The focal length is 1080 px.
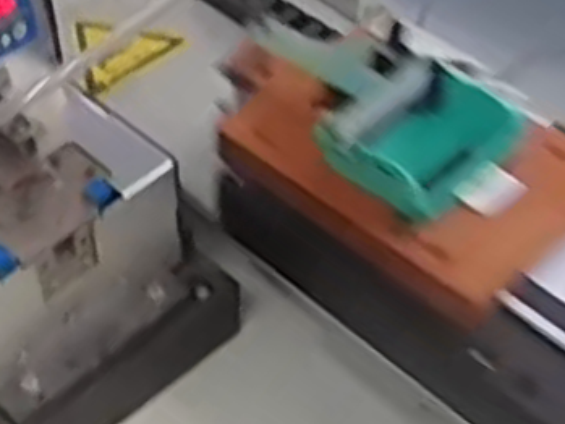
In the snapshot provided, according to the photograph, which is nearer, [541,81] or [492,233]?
[492,233]

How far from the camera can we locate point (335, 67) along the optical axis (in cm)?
49.2

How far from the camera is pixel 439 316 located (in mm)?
447

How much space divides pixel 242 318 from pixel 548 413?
0.564 feet

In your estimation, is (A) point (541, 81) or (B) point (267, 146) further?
(A) point (541, 81)

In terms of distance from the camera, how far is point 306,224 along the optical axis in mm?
485

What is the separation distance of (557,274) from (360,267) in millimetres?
80

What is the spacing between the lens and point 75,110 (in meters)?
0.475

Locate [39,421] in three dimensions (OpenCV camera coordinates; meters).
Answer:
(-0.103, 0.089, 0.447)

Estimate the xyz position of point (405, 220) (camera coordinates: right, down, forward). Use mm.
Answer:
(50, 4, 457)

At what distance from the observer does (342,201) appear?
464 mm

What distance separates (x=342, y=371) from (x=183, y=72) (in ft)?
0.917

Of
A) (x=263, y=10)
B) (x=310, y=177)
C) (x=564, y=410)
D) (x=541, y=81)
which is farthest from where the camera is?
(x=541, y=81)

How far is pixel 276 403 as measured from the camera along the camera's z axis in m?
0.505

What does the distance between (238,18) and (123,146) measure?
243 mm

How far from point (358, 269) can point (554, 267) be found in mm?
80

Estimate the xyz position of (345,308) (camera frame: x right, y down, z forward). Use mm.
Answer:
(28, 43, 486)

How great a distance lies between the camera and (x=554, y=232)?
1.534ft

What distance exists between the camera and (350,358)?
1.696 ft

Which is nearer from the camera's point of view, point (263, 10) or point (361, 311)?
point (361, 311)

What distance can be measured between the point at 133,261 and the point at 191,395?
82 mm

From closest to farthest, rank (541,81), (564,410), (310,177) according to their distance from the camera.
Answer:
1. (564,410)
2. (310,177)
3. (541,81)

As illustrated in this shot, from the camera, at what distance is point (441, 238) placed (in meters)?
0.447
